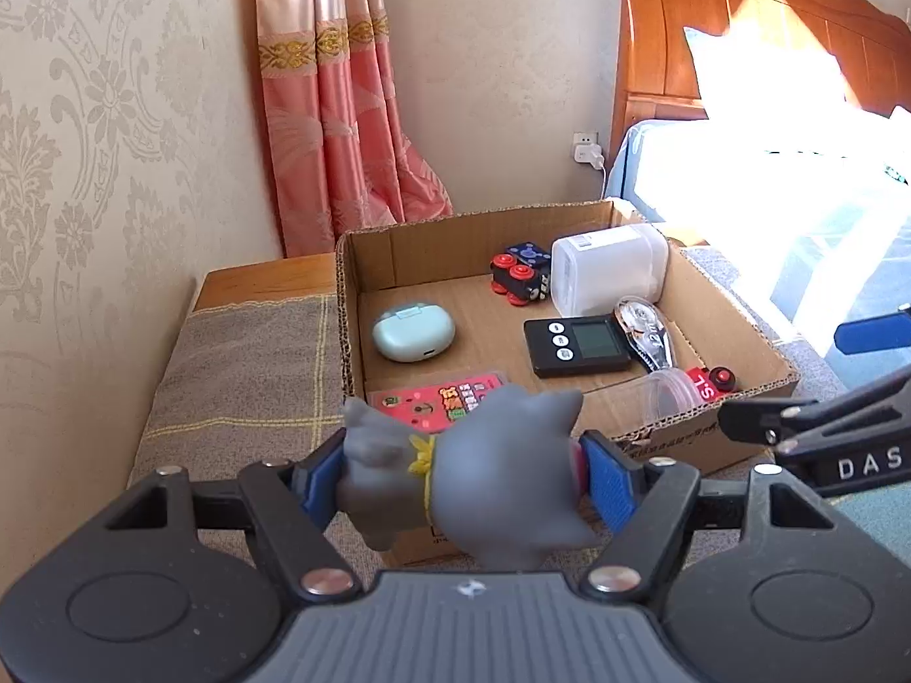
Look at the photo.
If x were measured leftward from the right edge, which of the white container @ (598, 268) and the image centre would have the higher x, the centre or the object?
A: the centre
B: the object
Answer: A
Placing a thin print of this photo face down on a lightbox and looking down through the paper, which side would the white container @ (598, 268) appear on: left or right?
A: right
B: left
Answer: B
